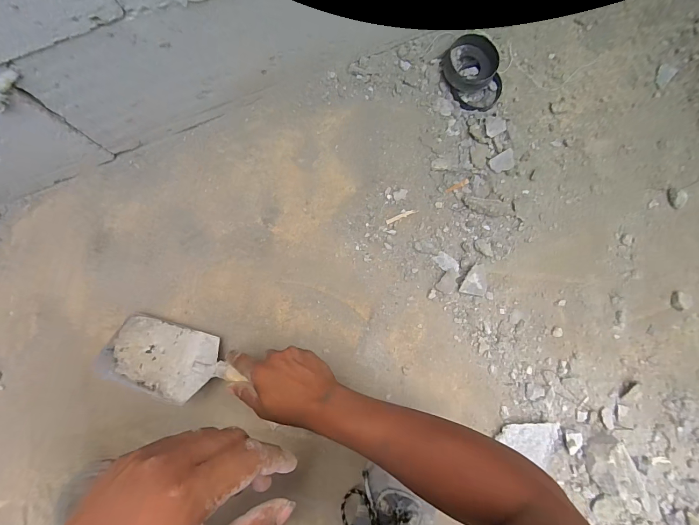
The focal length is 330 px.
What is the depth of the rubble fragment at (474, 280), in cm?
52.0
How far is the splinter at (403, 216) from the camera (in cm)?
53.1
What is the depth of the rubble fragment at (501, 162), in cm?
54.9
